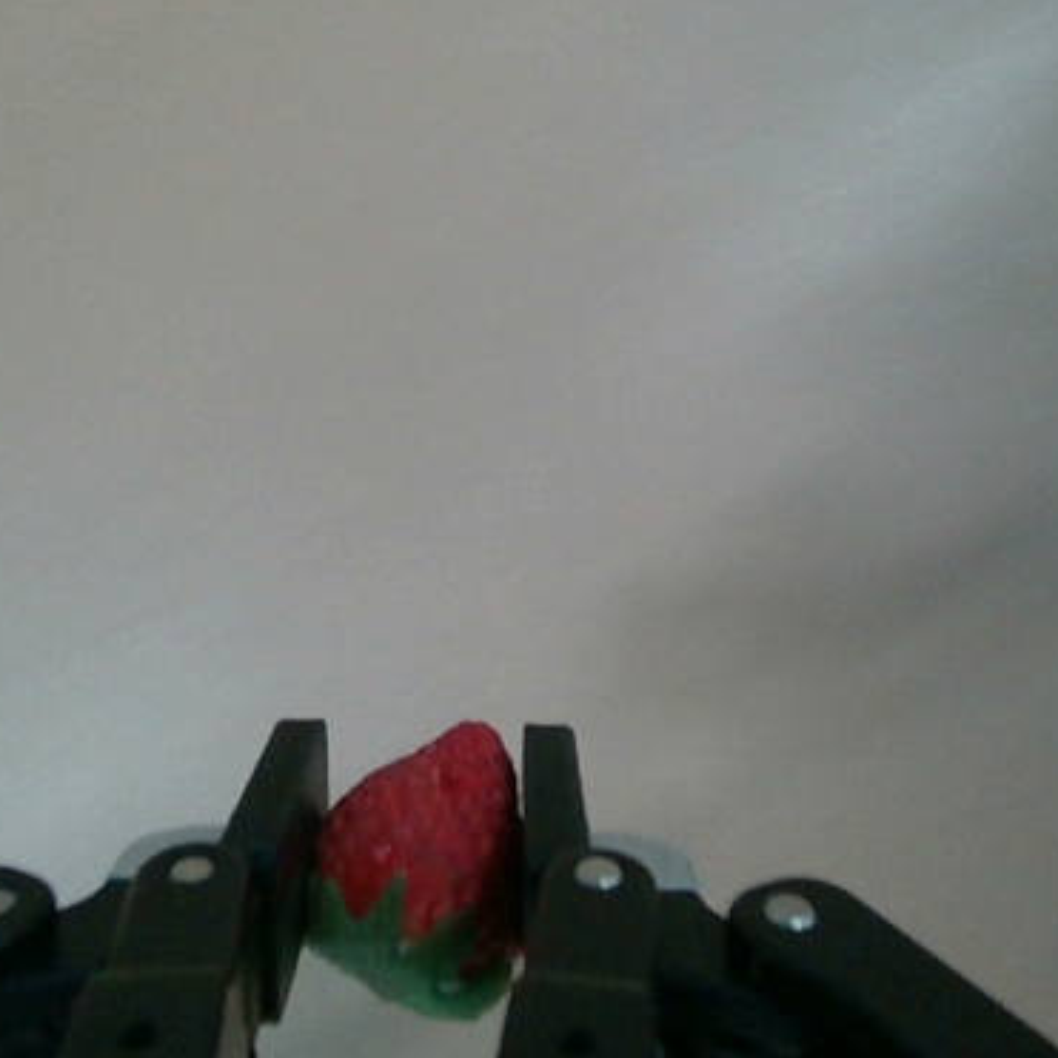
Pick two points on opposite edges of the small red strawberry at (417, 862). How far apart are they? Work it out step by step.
Physical size ~ 3.1 cm
Opposite edges: (411, 1009), (423, 747)
Size in the image = sqrt((423 - 411)**2 + (1009 - 747)**2) = 262 px
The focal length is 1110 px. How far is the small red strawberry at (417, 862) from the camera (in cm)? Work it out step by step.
Depth = focal length * physical size / size in the image = 1110 * 3.1 / 262 = 13.1 cm
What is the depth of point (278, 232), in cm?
27.2
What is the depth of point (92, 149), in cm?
28.0
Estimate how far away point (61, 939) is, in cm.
11.2
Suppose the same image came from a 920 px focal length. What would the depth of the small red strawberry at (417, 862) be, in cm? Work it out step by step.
Depth = focal length * physical size / size in the image = 920 * 3.1 / 262 = 10.9 cm
